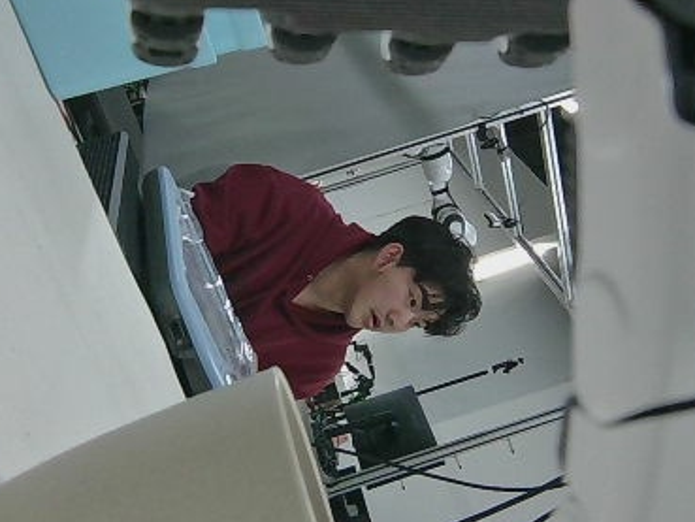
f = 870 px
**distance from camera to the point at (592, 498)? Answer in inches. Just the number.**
3.8

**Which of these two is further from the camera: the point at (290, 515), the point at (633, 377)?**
point at (290, 515)

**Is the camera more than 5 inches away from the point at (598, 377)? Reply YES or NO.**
NO

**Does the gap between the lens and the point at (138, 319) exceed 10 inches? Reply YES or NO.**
YES

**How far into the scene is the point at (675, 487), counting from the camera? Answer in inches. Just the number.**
3.7

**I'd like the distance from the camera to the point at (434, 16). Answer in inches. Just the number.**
3.7

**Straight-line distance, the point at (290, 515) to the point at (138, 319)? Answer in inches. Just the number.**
15.4

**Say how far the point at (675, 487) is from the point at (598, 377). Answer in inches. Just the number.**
0.6

